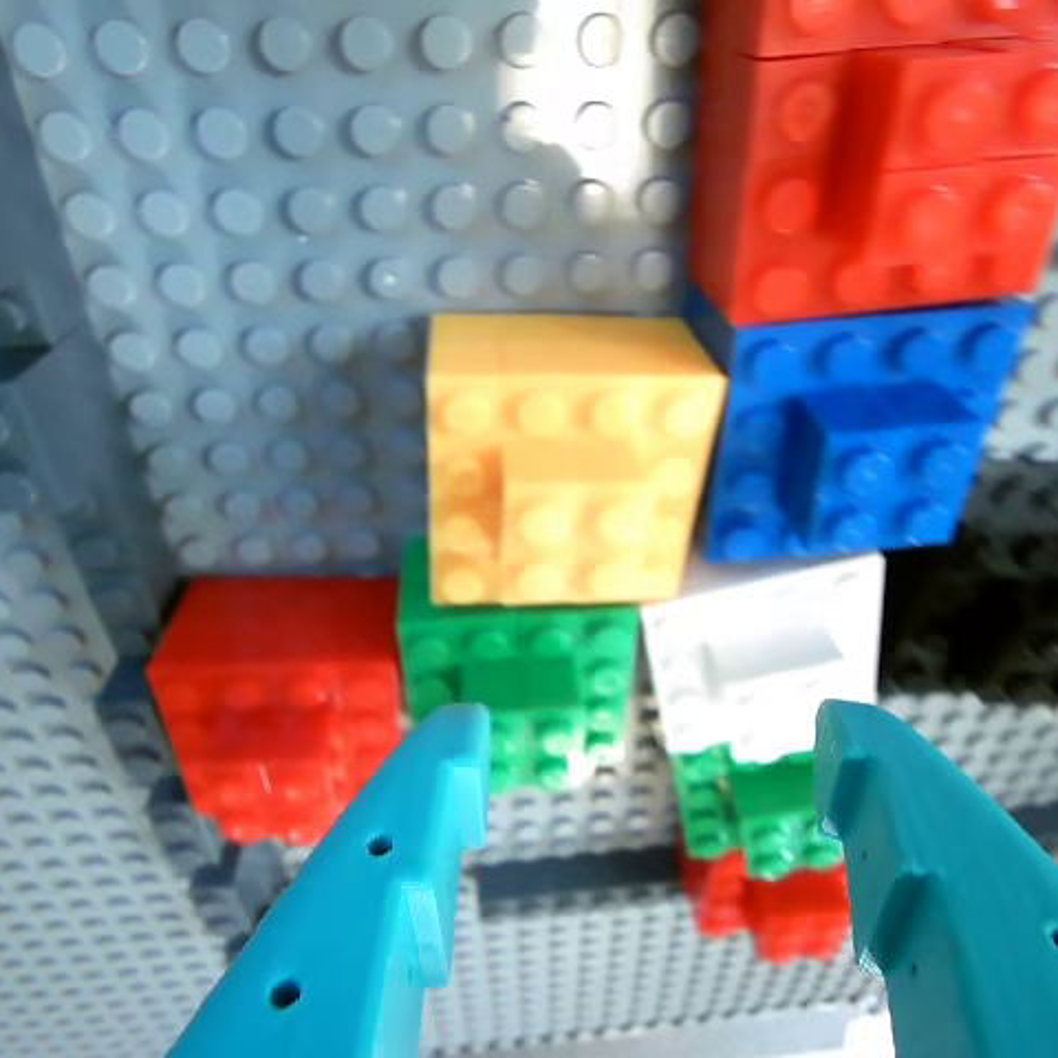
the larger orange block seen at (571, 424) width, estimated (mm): 29
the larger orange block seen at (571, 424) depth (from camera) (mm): 78
